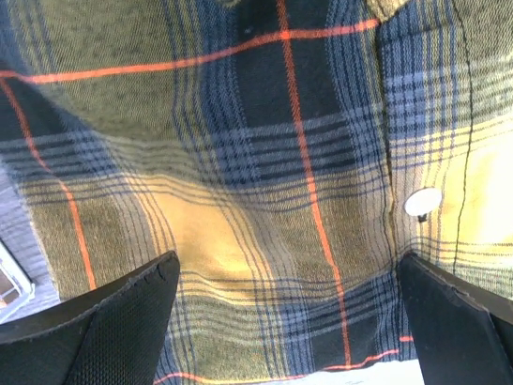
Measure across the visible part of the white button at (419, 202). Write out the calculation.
Physical span ≈ 1.5 cm
Edges: (405, 210), (441, 192)
Span in pixels = √((441 - 405)² + (210 - 192)²) = 40 px
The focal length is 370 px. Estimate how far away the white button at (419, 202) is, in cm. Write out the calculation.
Depth = focal length × physical span / span in pixels = 370 × 1.5 / 40 = 13.9 cm
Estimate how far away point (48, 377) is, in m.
0.069
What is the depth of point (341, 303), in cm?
16.1
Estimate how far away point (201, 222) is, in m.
0.150
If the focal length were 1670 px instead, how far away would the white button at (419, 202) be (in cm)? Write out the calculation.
Depth = focal length × physical span / span in pixels = 1670 × 1.5 / 40 = 62.6 cm
